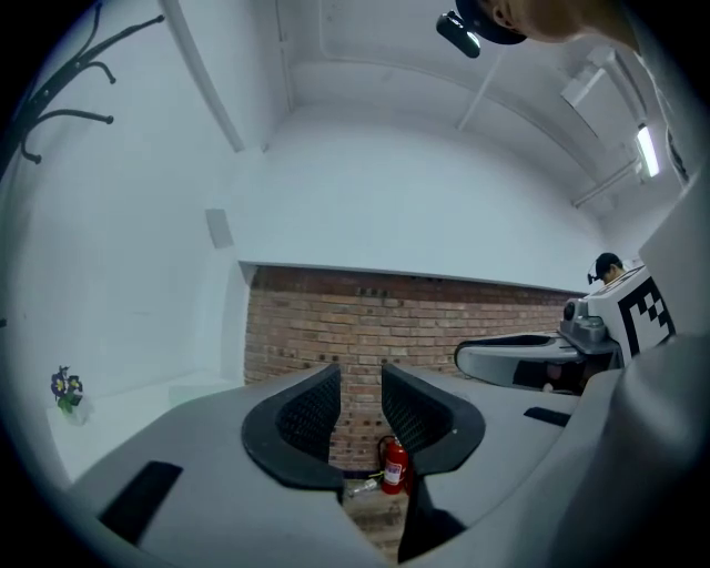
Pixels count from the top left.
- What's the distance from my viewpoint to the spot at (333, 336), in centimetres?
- 96.6 cm
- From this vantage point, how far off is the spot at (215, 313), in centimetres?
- 75.0 cm
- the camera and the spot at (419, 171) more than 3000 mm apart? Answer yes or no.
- no
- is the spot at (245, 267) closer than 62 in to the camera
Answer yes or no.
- yes
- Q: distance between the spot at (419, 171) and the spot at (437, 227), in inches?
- 18.9 in
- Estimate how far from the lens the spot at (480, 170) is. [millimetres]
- 1119 mm
